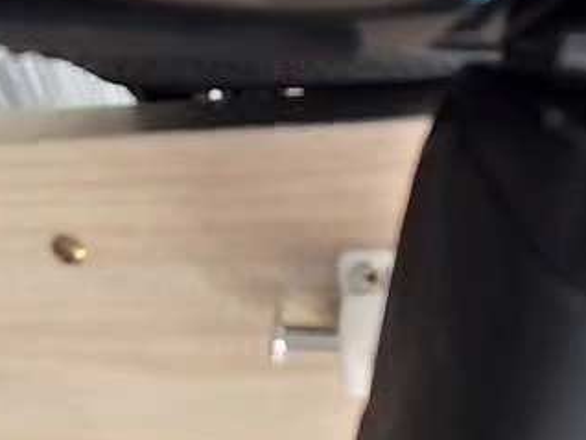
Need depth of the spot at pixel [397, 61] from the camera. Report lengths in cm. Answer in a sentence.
I'd say 6 cm.
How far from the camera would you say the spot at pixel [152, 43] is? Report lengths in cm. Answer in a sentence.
The camera is 6 cm from the spot at pixel [152, 43].
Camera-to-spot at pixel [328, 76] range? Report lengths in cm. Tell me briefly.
Roughly 8 cm.
